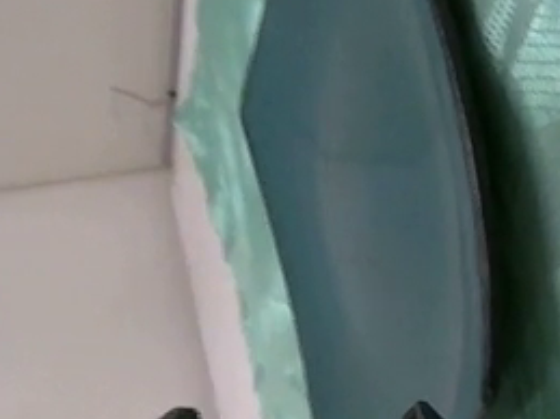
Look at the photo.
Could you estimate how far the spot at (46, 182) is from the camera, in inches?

34.1in

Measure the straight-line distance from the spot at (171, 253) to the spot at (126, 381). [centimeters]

13.7cm

